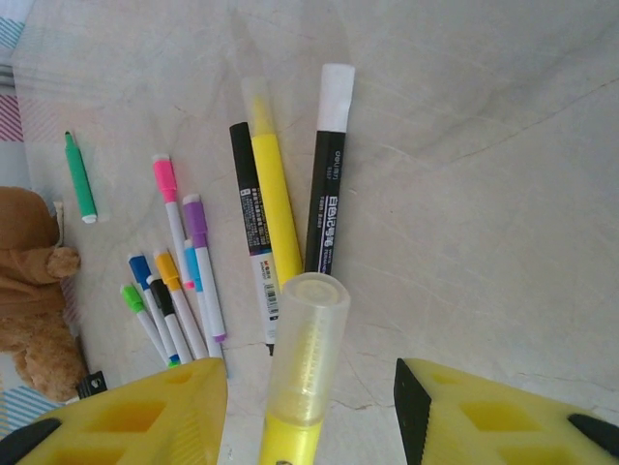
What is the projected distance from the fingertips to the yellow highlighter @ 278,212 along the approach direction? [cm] 13.4 cm
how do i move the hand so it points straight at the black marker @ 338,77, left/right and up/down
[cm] 1.4 cm right, then 5.9 cm up
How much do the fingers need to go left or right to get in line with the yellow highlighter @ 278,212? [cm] 1.8 cm left
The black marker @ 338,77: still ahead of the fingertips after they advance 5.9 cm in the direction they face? Yes
